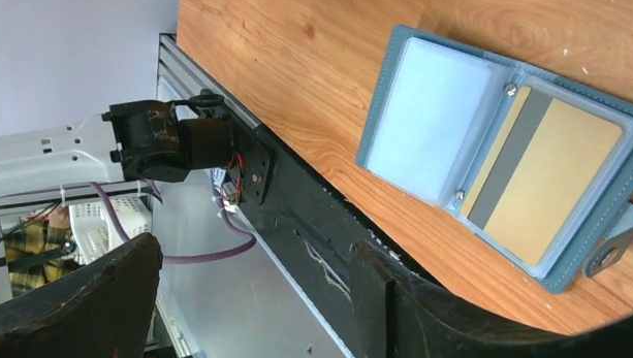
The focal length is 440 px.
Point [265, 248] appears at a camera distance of 51.8 centimetres.
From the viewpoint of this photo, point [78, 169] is 42.9 centimetres away.
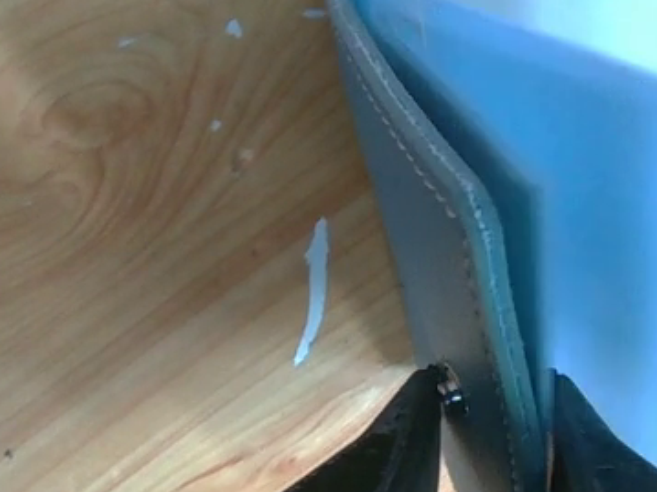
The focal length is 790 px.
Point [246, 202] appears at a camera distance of 14.9 centimetres.
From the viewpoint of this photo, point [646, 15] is 13.1 centimetres away.
